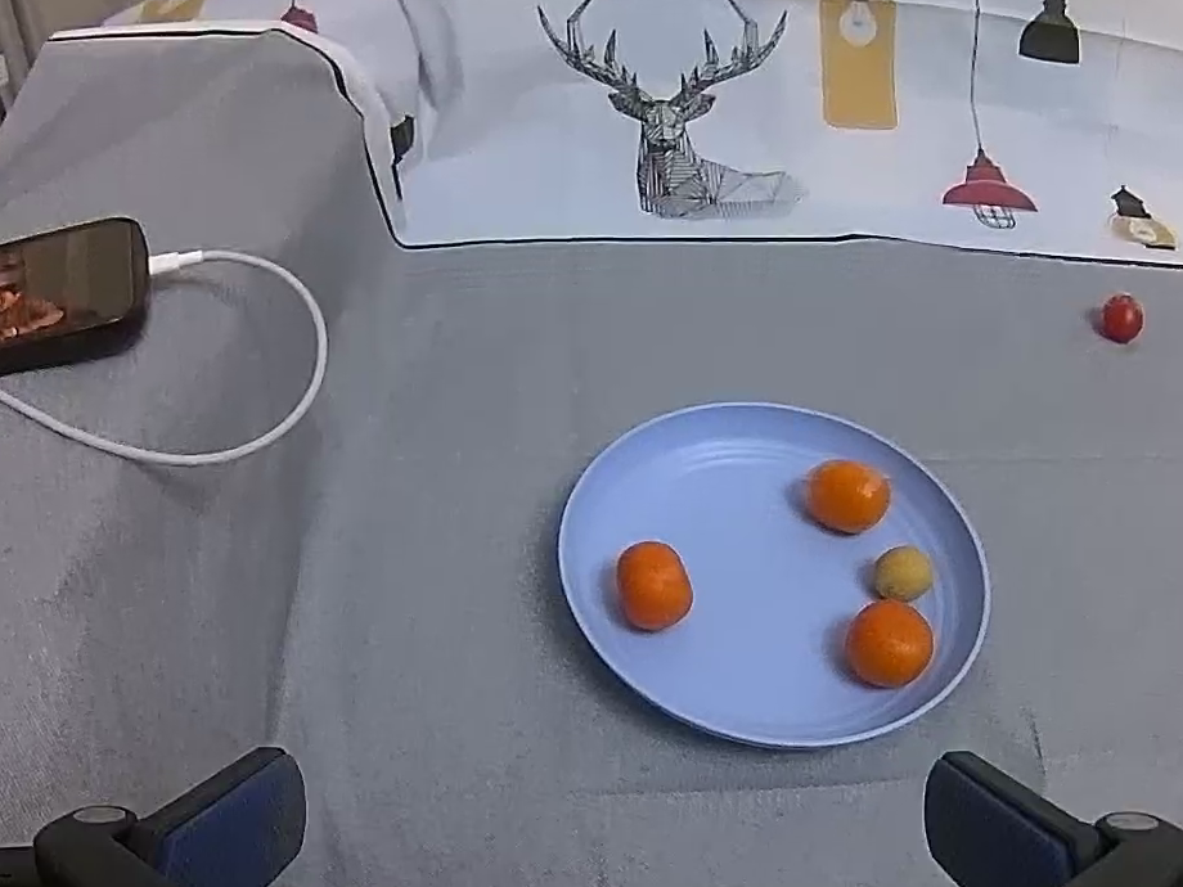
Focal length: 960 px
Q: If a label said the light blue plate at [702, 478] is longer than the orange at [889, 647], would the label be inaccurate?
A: No.
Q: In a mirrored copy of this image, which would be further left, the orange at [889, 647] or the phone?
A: The orange.
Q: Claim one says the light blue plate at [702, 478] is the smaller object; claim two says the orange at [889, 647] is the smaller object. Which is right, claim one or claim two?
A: Claim two.
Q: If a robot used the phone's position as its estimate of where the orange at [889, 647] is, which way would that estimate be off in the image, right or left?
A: Left.
